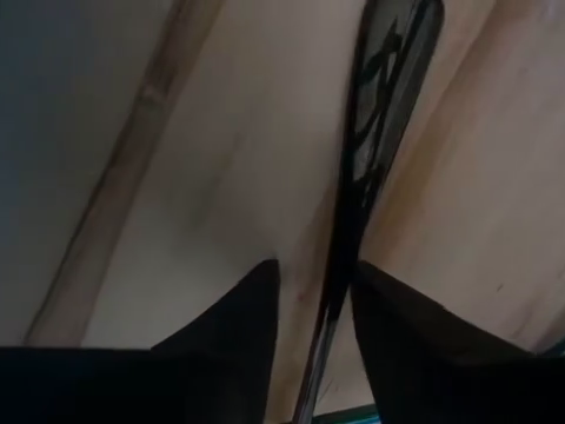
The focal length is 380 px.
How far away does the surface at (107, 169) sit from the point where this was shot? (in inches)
The depth is 3.5 in.

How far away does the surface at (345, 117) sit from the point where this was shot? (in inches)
The depth is 3.4 in.

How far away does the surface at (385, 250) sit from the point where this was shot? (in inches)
The depth is 4.0 in.

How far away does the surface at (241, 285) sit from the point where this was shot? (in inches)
The depth is 3.4 in.

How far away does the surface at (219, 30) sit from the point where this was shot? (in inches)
The depth is 3.2 in.

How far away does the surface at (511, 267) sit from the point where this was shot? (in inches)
The depth is 4.4 in.

